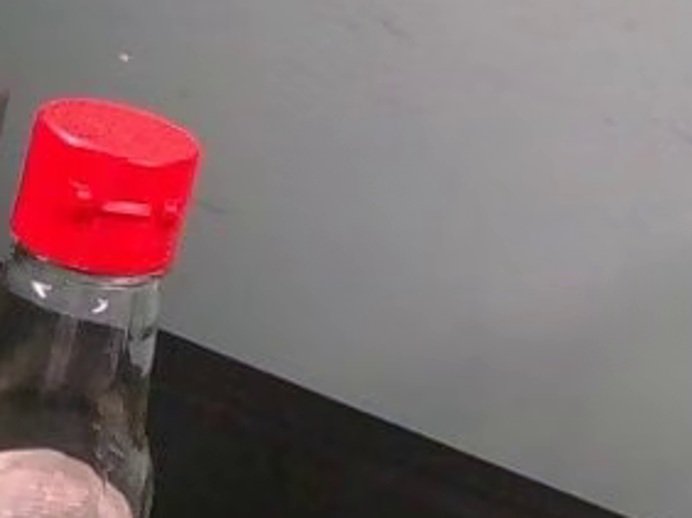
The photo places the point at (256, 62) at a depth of 73 cm.
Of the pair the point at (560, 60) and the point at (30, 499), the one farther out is the point at (560, 60).
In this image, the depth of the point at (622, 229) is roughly 70 cm.
